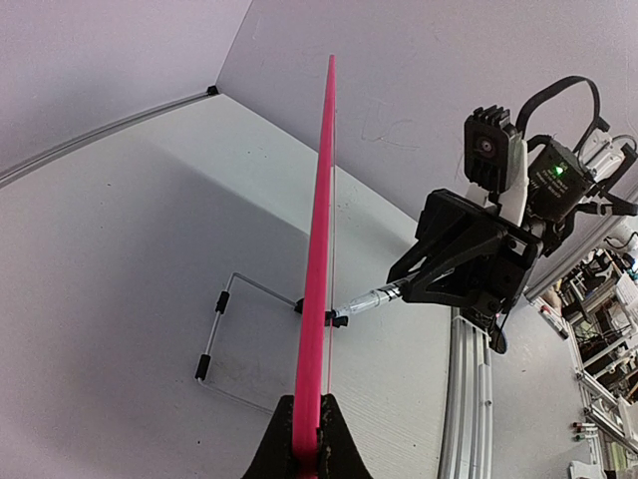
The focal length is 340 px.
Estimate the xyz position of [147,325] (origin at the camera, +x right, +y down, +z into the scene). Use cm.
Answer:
(-17.8, 10.0, 33.3)

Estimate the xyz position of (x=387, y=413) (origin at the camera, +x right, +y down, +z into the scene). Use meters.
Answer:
(0.101, 0.237, 0.398)

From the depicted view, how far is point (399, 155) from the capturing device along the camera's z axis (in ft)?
2.566

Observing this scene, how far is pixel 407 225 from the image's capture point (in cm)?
77.8

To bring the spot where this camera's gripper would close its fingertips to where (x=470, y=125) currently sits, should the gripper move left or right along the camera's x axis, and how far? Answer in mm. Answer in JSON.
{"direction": "right", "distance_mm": 103}

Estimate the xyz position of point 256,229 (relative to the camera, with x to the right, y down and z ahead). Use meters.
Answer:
(-0.084, -0.007, 0.524)

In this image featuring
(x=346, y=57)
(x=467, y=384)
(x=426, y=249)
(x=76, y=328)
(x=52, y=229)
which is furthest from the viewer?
(x=346, y=57)

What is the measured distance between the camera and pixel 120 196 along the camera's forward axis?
1.431ft

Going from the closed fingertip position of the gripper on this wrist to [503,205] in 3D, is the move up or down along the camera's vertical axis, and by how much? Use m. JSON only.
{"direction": "up", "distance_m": 0.073}

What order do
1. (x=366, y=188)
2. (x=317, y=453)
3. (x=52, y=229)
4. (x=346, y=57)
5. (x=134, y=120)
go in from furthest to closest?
(x=366, y=188), (x=346, y=57), (x=134, y=120), (x=52, y=229), (x=317, y=453)

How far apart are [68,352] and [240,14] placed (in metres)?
0.804

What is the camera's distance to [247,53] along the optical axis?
78.0 centimetres

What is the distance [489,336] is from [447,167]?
1.305 feet

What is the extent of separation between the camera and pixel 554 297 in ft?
4.406

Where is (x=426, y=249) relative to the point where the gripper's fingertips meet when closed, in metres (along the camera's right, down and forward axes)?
(0.077, -0.041, 0.124)

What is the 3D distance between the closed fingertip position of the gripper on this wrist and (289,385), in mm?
299

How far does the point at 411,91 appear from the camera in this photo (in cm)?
69.9

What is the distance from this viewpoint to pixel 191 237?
0.450 meters

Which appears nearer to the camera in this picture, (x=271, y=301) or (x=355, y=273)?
(x=271, y=301)

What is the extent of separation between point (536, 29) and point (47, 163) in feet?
3.135

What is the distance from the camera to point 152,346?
319mm

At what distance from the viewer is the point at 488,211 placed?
23.7cm

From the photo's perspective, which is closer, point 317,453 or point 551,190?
point 317,453

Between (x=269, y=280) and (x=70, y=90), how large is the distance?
44.0cm

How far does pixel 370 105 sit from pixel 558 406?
83.6 cm

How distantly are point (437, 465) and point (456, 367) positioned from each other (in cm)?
18.4
